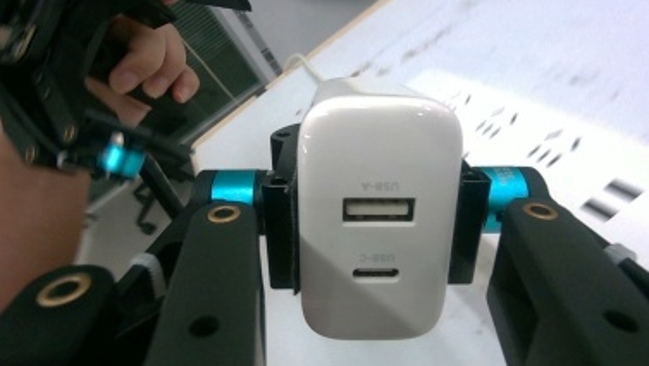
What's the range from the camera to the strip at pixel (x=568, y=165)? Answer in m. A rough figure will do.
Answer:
0.18 meters
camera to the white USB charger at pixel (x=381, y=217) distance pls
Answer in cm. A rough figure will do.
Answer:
8 centimeters
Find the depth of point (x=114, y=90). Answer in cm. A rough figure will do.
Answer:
20 centimeters
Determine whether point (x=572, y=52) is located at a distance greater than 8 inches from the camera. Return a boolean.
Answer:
true
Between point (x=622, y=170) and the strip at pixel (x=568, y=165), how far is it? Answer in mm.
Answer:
21 millimeters
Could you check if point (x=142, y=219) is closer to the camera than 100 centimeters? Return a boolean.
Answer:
false
